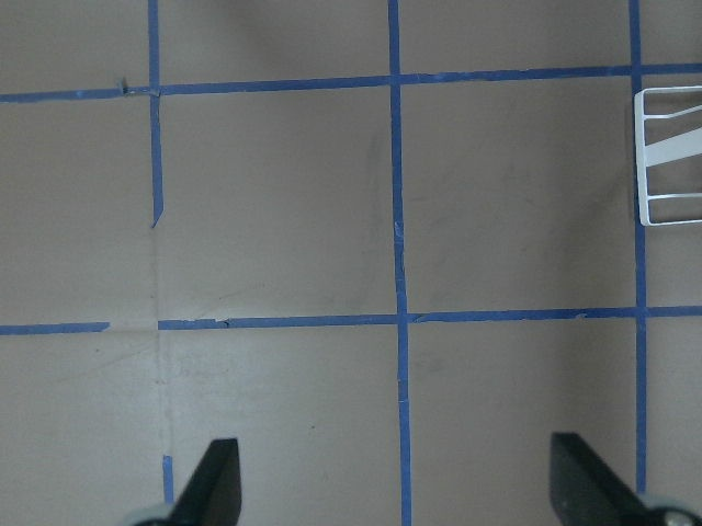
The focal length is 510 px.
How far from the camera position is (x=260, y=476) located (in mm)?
525

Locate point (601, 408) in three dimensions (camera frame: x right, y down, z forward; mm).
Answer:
(249, 146, 510)

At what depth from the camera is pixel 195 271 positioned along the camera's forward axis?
51.9 centimetres

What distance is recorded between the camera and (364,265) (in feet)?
1.68

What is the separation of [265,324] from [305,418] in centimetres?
10.3

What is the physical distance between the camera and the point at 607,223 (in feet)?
1.65

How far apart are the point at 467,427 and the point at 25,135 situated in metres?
0.54

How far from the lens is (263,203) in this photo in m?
0.51

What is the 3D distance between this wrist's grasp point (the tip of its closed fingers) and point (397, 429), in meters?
0.38

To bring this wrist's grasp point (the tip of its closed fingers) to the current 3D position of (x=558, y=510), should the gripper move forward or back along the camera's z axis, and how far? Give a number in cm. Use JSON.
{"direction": "back", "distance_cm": 2.0}

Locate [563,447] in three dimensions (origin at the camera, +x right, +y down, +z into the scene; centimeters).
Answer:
(5.6, 4.9, 13.5)

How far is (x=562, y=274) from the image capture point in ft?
1.66

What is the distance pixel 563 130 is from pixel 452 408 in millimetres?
297

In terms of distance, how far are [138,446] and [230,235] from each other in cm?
24.0

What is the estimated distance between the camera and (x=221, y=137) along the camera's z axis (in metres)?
0.51

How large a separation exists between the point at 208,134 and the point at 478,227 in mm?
286

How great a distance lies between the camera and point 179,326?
52.2cm

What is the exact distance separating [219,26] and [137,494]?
0.49 m

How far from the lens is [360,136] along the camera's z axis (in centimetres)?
50.8

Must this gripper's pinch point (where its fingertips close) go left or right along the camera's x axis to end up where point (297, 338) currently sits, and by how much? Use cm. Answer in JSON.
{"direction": "left", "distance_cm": 6.8}

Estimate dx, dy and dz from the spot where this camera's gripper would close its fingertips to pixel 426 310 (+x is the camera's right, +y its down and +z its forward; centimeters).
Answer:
(6.1, -1.0, 35.2)

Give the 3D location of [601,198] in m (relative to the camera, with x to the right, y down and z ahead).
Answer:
(0.244, -0.063, 0.502)
